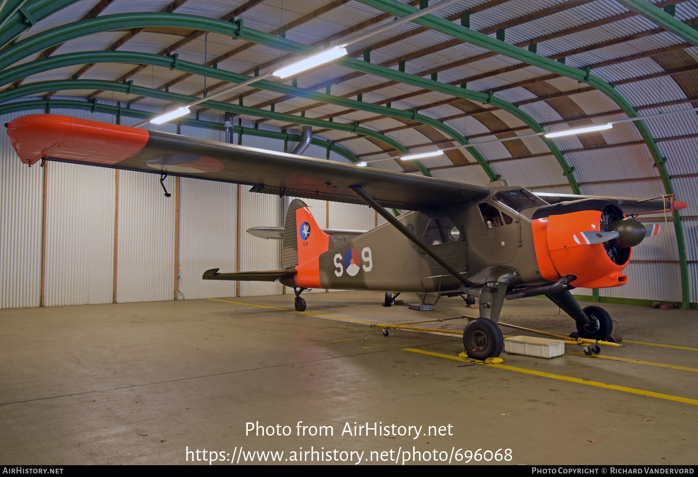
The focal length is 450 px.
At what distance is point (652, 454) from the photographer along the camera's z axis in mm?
3225

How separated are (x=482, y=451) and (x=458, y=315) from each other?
30.3 feet

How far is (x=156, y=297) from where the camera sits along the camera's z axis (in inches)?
647

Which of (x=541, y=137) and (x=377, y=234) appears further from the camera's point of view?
(x=541, y=137)

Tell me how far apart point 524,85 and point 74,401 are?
14158 mm

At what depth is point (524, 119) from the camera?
15.4 metres

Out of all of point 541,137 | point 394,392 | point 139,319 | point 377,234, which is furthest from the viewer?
point 541,137

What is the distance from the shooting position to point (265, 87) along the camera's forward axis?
500 inches

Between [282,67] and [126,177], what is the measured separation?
394 inches

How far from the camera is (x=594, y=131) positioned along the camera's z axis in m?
14.7

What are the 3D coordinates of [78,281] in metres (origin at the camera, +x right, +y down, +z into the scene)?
(-8.97, 1.43, 14.82)

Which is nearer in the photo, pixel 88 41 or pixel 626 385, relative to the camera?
pixel 626 385

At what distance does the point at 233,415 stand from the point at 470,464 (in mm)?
2119

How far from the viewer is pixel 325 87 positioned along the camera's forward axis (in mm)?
14492

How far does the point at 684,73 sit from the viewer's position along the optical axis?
12.0 meters

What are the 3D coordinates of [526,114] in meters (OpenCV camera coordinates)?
(6.16, -4.31, 15.52)

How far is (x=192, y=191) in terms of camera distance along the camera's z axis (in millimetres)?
17672

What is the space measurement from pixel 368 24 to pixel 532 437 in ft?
31.9

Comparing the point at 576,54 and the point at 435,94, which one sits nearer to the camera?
the point at 576,54

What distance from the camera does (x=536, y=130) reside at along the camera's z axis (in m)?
15.7

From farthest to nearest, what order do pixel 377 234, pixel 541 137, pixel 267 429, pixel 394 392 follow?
pixel 541 137 > pixel 377 234 > pixel 394 392 > pixel 267 429

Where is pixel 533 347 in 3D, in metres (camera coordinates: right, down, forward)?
(2.78, 1.64, 6.71)

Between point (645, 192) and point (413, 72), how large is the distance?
9.23 metres
